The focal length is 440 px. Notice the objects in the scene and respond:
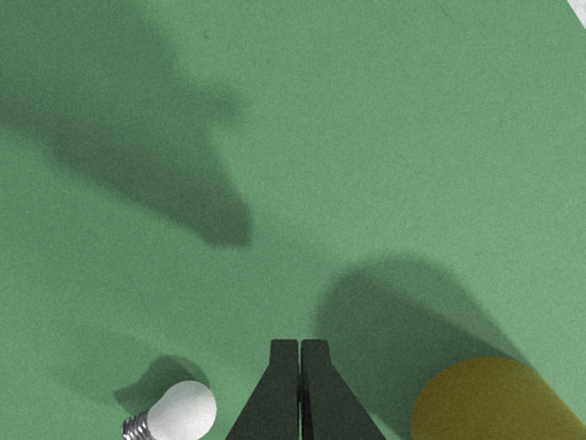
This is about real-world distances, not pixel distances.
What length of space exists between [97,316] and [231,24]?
137mm

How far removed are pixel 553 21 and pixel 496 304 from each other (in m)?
0.115

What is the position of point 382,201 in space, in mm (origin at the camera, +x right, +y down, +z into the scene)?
(37, -8, 181)

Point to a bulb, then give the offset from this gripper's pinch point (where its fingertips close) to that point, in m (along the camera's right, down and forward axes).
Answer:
(174, 415), offset (-0.051, 0.036, 0.044)

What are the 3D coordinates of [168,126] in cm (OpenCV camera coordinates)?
(-5.0, -3.8, 17.5)

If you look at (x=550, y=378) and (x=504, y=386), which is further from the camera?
(x=550, y=378)

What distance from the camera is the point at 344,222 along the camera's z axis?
18.4cm

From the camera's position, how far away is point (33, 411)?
0.209m

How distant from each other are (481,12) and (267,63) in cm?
8.2

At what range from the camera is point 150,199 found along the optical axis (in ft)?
0.598

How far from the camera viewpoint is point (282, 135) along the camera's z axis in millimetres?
175

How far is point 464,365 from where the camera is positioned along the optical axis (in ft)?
0.645

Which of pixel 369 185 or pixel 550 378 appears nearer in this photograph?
pixel 369 185

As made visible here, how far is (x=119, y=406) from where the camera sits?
0.208 metres

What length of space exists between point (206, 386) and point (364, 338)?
0.253 ft

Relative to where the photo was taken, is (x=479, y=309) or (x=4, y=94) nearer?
(x=4, y=94)

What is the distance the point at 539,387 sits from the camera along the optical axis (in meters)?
0.181

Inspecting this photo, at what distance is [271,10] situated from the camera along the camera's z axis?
0.164 m
